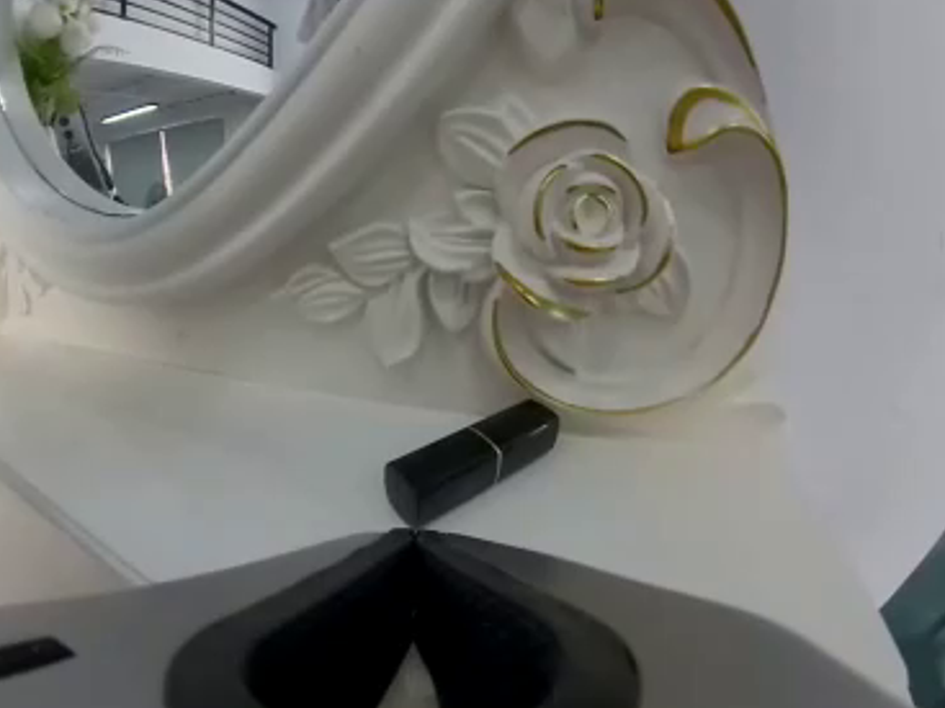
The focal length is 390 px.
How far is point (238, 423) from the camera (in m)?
0.180
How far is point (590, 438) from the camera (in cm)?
16.3
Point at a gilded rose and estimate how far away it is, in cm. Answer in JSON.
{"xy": [593, 220], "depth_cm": 11.7}
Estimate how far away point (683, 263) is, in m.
0.123
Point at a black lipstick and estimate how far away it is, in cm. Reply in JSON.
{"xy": [472, 459], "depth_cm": 13.5}
